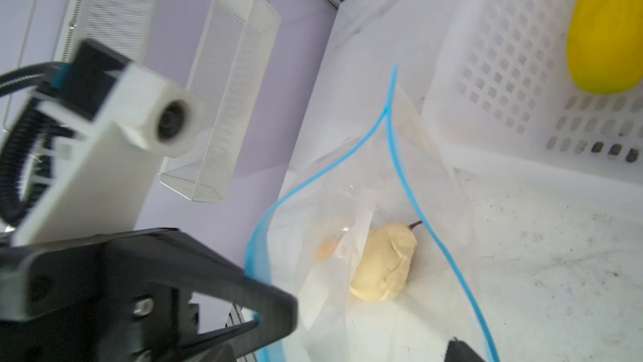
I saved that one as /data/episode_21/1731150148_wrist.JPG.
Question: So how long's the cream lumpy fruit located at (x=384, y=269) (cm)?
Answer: 8.4 centimeters

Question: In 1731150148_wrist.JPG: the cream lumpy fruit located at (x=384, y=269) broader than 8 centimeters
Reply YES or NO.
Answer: NO

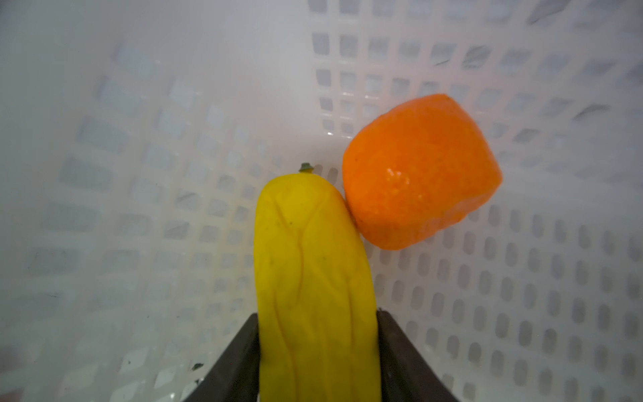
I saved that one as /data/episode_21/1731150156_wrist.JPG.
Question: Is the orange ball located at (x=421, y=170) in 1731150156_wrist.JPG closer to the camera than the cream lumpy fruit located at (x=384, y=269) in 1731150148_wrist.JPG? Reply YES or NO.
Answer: YES

